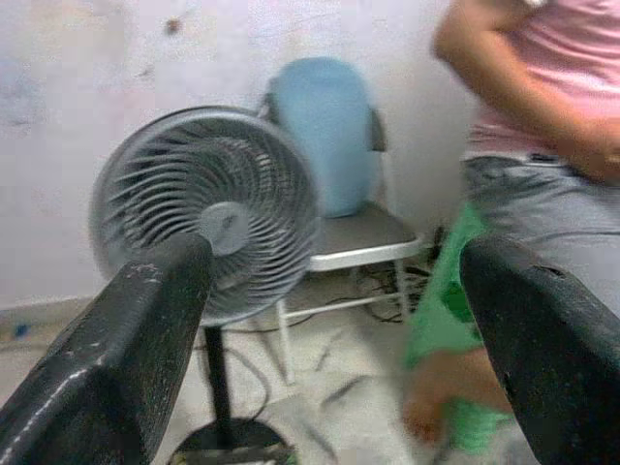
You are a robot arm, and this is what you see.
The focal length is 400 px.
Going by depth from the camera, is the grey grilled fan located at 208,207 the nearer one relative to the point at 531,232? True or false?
True.
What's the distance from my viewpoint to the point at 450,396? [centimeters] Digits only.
84.1
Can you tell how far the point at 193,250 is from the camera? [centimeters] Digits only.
8.7
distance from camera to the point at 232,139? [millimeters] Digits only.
443
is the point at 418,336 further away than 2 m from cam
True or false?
False.
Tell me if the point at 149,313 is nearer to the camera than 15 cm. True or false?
True.
